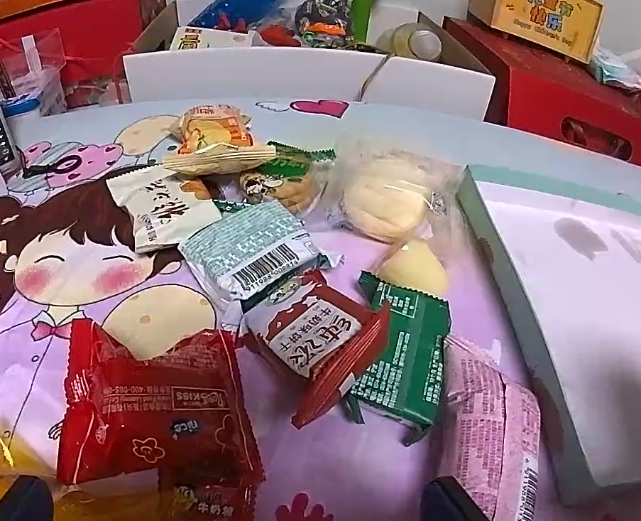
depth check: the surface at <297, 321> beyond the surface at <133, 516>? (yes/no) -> yes
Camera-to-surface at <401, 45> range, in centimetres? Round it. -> 53
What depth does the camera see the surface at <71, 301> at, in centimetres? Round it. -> 21
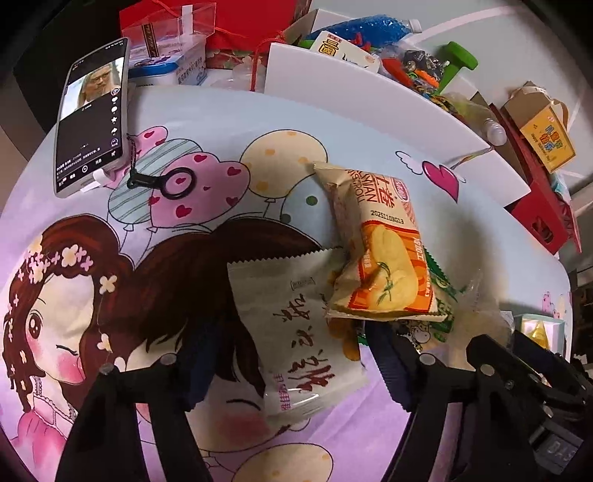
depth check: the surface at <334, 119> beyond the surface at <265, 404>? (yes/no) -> yes
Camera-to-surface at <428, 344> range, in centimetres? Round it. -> 11
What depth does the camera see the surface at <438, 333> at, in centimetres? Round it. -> 12
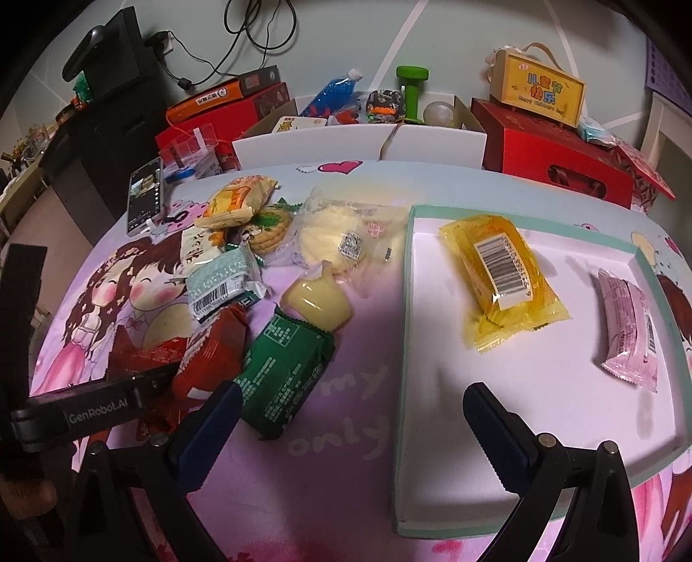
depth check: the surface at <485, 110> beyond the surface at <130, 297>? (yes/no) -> yes
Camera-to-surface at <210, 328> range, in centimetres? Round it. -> 15
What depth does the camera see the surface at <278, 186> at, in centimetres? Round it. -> 30
